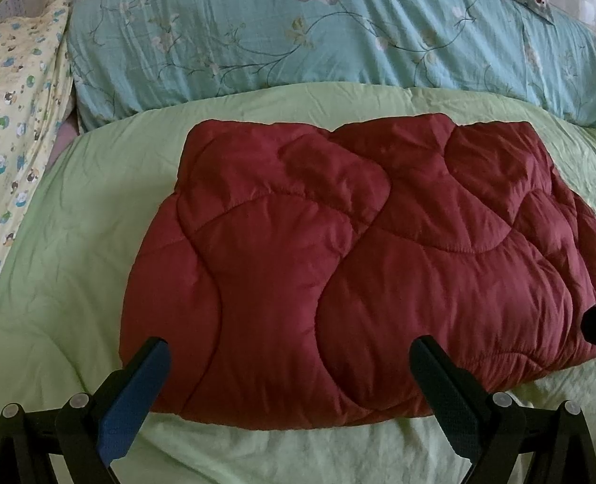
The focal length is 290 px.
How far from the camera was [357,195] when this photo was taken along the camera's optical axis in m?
0.234

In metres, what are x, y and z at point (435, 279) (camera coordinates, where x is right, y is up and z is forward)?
(0.091, -0.025, 0.179)

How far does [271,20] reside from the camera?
1.418 feet

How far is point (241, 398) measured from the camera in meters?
0.172

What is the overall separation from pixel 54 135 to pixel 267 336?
0.571 m

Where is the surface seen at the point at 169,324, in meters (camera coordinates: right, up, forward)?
(-0.097, -0.063, 0.202)

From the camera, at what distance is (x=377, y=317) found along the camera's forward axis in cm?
17.6

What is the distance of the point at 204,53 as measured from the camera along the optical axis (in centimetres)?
49.0

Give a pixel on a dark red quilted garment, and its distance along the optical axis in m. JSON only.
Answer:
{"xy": [357, 272], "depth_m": 0.196}

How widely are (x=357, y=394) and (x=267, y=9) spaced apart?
23.18 inches

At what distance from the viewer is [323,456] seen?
0.189m

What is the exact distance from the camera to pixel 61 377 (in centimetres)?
22.8

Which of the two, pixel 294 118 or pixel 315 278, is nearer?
pixel 315 278

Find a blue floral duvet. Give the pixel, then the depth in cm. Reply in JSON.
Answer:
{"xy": [309, 26], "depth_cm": 43.7}

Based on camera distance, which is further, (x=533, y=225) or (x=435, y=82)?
(x=435, y=82)

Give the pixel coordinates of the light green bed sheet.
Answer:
(63, 262)

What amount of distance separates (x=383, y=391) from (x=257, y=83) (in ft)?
1.905

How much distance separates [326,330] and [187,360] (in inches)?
3.91

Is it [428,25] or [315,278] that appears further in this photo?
[428,25]

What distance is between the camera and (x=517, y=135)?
23.4cm
